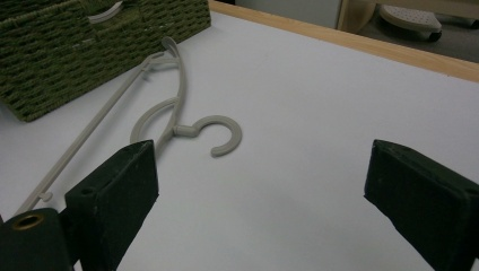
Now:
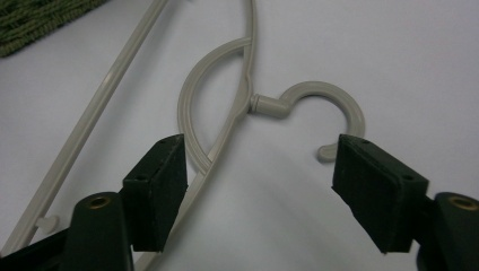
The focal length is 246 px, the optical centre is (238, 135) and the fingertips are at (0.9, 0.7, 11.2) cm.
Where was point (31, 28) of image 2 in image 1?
[49, 104]
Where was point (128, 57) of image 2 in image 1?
[103, 112]
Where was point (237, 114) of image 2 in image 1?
[163, 135]
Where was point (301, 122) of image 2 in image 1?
[204, 138]
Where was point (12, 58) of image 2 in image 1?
[34, 121]
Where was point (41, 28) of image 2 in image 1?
[55, 104]
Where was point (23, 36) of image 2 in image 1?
[43, 108]
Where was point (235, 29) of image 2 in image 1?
[173, 94]
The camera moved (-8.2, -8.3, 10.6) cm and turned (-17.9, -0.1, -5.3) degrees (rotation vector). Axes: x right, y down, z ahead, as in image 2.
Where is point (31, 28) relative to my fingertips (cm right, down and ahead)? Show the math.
In image 1: (49, 104)
Lens distortion: small
Corrected for the turn = (49, 104) rotated by (17.9, 0.1, 5.3) degrees = (37, 0)
Shift in y = 0 - 28 = -28 px
Pixels from centre = 0 - 135 = -135 px
Depth = (focal length × move down - pixels from centre × move ahead) / shift = (246 × (-8.3) - (-135) × 10.6) / (-28) = (-2041.8 - (-1431)) / (-28) = -610.8 / (-28) = 21.8 cm
Right of the camera ≈ -18.6 cm
Down from the camera ≈ -9.5 cm
Offset = (right, down, depth) - fingertips = (-18.6, -9.5, 21.8) - (0.9, 0.7, 11.2) = (-19.5, -10.2, 10.6) cm
If I closed now, would that point be between the fingertips? no
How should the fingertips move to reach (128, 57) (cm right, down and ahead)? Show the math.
In image 1: (103, 112)
Lens distortion: small
Corrected for the turn = (103, 112) rotated by (17.9, 0.1, 5.3) degrees = (98, 15)
Shift in y = 15 - 57 = -42 px
Pixels from centre = 15 - 135 = -120 px
Depth = (focal length × move down - pixels from centre × move ahead) / shift = (246 × (-8.3) - (-120) × 10.6) / (-42) = (-2041.8 - (-1272)) / (-42) = -769.8 / (-42) = 18.3 cm
Right of the camera ≈ -8.3 cm
Down from the camera ≈ -5.9 cm
Offset = (right, down, depth) - fingertips = (-8.3, -5.9, 18.3) - (0.9, 0.7, 11.2) = (-9.2, -6.6, 7.1) cm
If I closed now, would that point be between the fingertips? no
